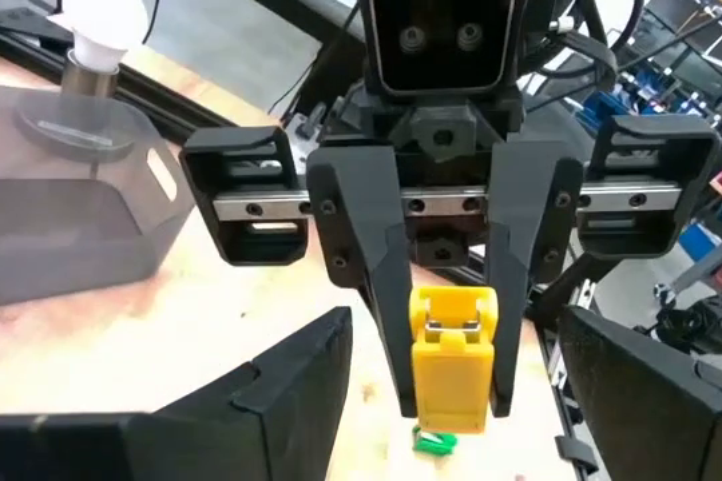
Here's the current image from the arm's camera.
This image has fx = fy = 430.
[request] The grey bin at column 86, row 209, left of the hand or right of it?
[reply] Left for the grey bin.
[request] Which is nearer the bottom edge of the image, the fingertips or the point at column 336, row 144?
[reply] The fingertips are closer to the bottom edge than the point at column 336, row 144.
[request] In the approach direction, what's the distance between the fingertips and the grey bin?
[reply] 0.253 m in the pointing direction.
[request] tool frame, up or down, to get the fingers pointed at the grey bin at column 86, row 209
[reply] The gripper should go down.
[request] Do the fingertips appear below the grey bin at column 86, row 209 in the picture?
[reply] Yes.
